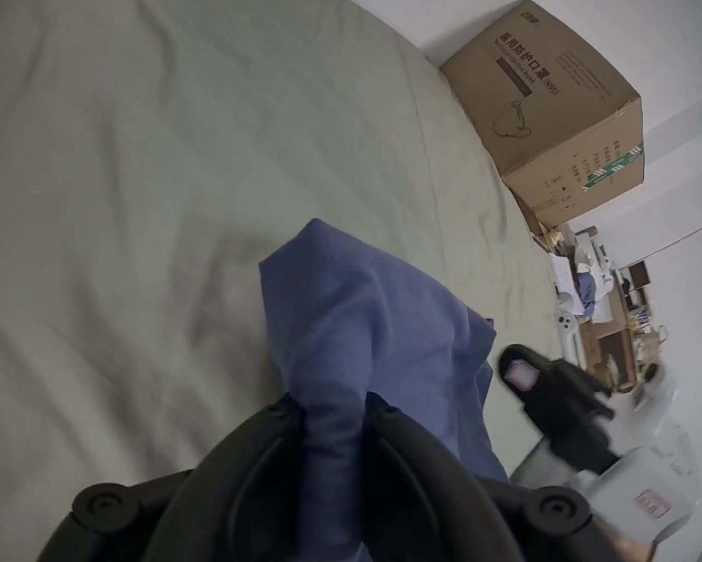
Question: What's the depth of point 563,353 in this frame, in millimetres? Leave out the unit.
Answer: 569

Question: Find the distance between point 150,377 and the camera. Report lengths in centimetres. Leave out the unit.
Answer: 10.9

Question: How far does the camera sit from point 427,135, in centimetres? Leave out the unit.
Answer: 42.4

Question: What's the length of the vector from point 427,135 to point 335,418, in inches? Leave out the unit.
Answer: 18.0

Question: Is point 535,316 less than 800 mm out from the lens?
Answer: yes

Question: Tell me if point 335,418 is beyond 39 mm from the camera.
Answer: yes

